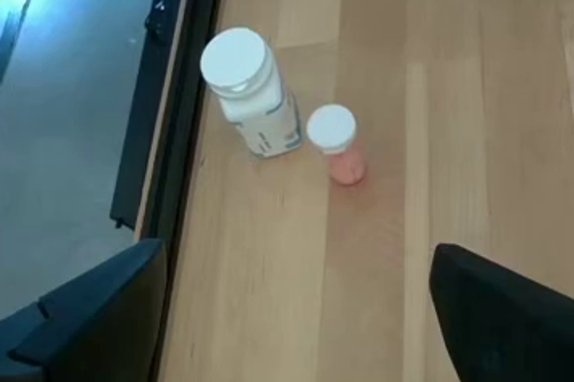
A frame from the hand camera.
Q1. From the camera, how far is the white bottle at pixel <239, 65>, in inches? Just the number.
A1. 11.4

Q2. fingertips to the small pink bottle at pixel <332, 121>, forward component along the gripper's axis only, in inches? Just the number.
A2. 7.0

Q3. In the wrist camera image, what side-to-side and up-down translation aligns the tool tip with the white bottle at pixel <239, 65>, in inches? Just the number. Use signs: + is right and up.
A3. [-0.7, 0.6]

